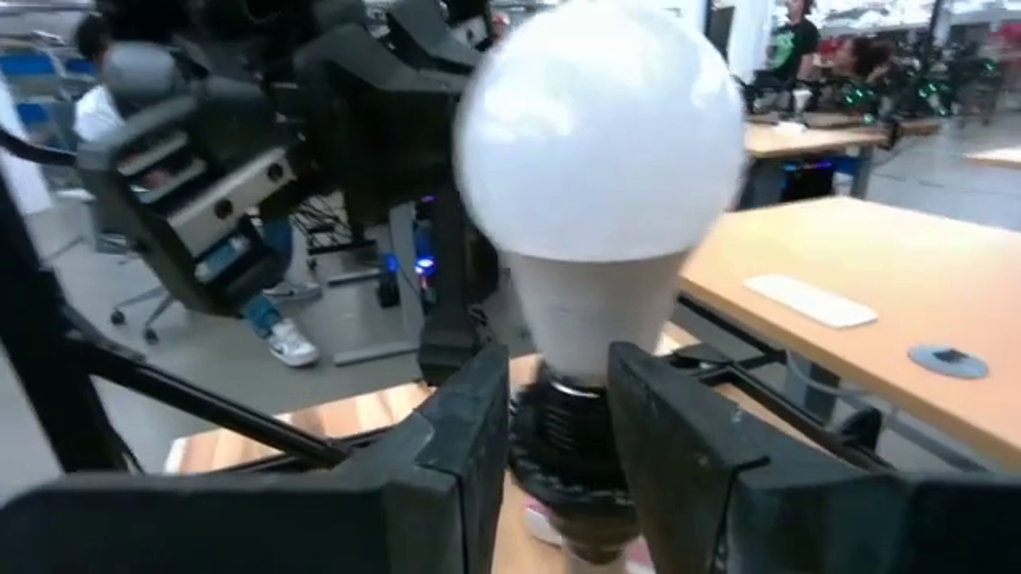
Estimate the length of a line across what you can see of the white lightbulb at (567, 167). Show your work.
True size ~ 5.6 cm
Edge pixels: (460, 112), (701, 237)
Size in pixels = sqrt((701 - 460)**2 + (237 - 112)**2) = 271 px
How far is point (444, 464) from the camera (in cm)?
6.0
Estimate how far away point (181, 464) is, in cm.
60.5
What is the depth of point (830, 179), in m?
2.728
